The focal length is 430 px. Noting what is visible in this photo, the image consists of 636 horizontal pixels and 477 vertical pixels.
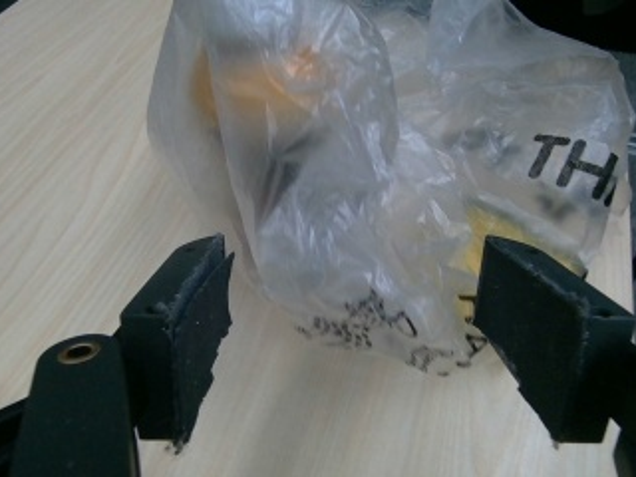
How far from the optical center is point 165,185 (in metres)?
0.310

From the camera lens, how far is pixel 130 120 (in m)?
0.351

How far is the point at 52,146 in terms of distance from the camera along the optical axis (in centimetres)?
33.7

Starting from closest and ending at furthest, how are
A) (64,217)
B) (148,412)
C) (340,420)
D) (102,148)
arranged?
(148,412)
(340,420)
(64,217)
(102,148)

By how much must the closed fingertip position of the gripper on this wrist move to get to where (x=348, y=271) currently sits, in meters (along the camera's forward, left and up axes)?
(0.056, -0.003, -0.005)

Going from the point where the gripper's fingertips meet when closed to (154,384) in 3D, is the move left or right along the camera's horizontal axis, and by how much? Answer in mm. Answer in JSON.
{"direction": "left", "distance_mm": 37}

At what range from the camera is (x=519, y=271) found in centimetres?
8.7

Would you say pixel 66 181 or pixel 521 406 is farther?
pixel 66 181

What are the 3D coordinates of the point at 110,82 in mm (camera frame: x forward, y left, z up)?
(380, 184, 138)

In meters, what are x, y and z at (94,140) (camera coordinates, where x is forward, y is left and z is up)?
(0.339, 0.177, 0.078)

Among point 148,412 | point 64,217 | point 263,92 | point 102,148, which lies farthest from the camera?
point 102,148

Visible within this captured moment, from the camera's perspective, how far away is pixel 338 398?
225mm

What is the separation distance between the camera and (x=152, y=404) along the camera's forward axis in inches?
2.87

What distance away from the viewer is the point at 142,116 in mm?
353

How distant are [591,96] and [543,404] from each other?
0.783 feet

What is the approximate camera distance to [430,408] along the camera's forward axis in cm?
22.2

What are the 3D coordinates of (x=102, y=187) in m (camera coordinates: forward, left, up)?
(0.310, 0.156, 0.037)

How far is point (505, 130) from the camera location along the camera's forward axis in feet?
0.828

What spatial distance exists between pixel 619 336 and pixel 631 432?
15 mm

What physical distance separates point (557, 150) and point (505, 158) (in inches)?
1.03

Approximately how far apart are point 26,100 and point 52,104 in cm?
2.6

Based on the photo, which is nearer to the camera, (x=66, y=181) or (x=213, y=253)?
(x=213, y=253)

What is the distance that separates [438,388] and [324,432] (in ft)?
0.208

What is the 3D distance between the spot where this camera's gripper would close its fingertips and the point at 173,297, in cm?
5.2

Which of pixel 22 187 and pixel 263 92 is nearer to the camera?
pixel 263 92

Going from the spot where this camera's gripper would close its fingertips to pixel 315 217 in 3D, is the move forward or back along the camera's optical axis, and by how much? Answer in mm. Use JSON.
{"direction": "forward", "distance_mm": 56}
